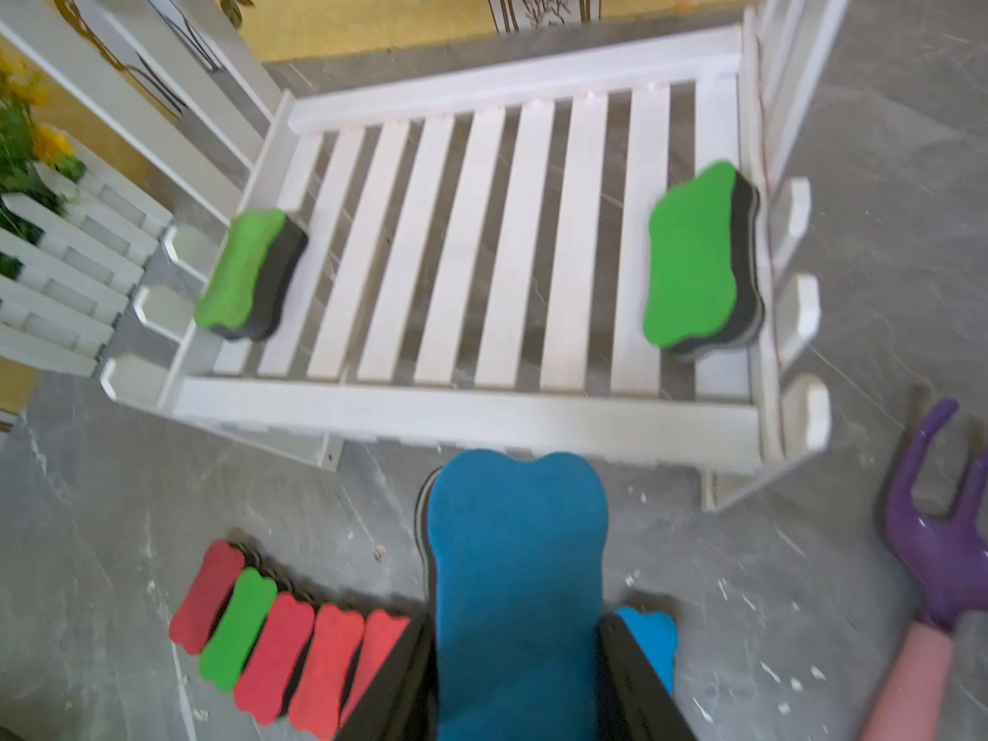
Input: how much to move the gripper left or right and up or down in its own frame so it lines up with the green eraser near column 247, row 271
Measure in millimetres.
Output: left: 143 millimetres, up: 36 millimetres
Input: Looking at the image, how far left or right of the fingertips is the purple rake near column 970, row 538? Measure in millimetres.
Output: right: 253 millimetres
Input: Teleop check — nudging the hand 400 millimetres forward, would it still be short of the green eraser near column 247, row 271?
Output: no
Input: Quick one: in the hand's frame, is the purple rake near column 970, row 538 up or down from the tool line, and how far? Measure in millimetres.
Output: down: 88 millimetres
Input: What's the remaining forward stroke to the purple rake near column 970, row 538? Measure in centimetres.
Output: 12.0 centimetres
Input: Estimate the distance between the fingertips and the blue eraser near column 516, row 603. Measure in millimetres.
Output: 14 millimetres
